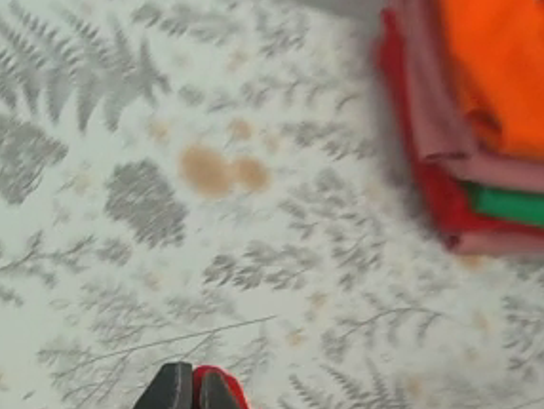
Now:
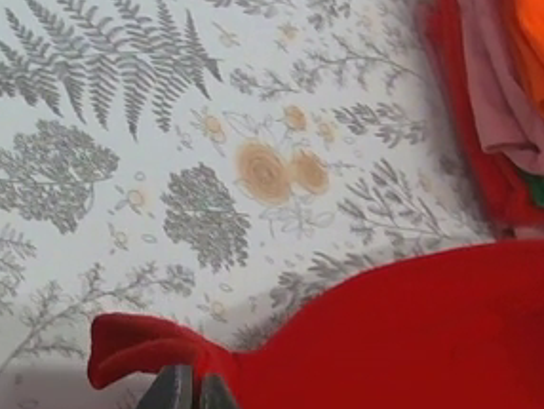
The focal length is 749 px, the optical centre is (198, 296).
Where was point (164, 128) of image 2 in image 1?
[111, 129]
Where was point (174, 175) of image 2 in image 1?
[118, 167]
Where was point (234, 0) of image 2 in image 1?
[189, 30]
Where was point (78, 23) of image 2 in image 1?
[40, 42]
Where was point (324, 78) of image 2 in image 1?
[272, 98]
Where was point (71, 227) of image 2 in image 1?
[18, 200]
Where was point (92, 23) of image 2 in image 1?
[52, 42]
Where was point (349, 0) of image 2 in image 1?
[302, 35]
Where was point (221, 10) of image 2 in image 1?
[175, 37]
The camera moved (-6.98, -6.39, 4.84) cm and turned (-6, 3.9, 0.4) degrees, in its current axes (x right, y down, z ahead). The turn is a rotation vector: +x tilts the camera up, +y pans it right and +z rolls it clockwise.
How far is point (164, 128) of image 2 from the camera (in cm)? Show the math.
Same point in image 1: (111, 129)
Lens distortion: small
Without the rotation = (111, 129) rotated by (6, -3.9, -0.4) degrees = (54, 43)
Shift in x = 54 - 164 = -110 px
Pixels from centre = 54 - 198 = -144 px
Depth = (focal length * move right - pixels from centre * move ahead) / shift = (749 * (-6.98) - (-144) * 4.84) / (-110) = (-5228.02 - (-696.96)) / (-110) = -4531.06 / (-110) = 41.2 cm
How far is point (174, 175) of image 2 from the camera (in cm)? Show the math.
Same point in image 1: (118, 167)
Lens distortion: small
Without the rotation = (118, 167) rotated by (6, -3.9, -0.4) degrees = (62, 83)
Shift in x = 62 - 174 = -112 px
Pixels from centre = 62 - 198 = -136 px
Depth = (focal length * move right - pixels from centre * move ahead) / shift = (749 * (-6.98) - (-136) * 4.84) / (-112) = (-5228.02 - (-658.24)) / (-112) = -4569.78 / (-112) = 40.8 cm
